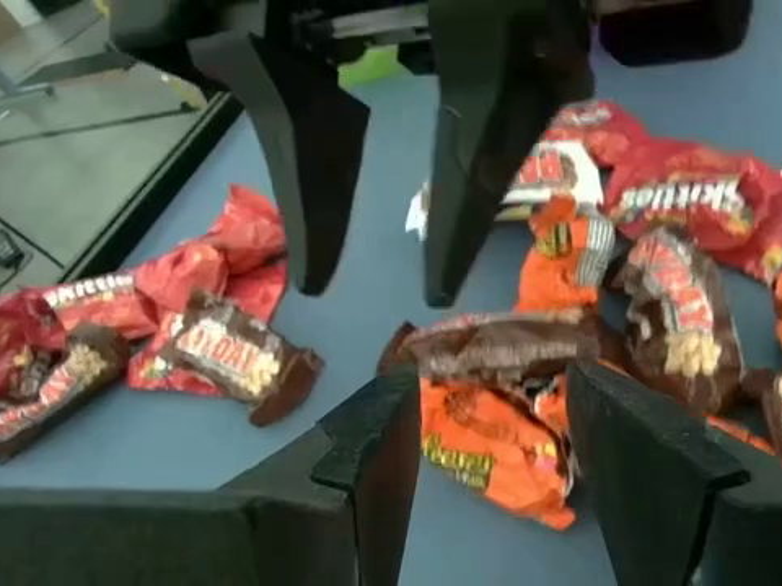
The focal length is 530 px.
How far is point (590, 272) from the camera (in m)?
0.225
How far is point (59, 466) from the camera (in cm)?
25.2
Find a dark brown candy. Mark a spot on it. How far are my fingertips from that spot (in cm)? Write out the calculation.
Where the fingertips would meet: at (494, 390), depth ≈ 11.0 cm
Dark brown candy: at (225, 344), depth ≈ 24.8 cm
Forward = object depth − fingertip depth = 24.8 − 11.0 = 13.8 cm
Right of the fingertips ≈ -11.4 cm
Down from the fingertips ≈ 0.3 cm
Straight-line distance = √(forward² + right² + down²) = √(13.8² + (-11.4)² + 0.3²) = 17.9 cm
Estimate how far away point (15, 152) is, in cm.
325.3
